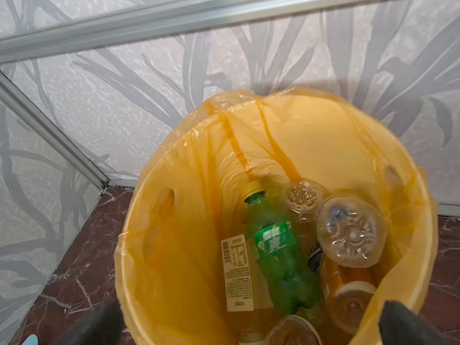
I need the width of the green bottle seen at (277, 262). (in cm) roughly 6 cm
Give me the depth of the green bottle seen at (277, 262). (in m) It's about 0.33 m away.
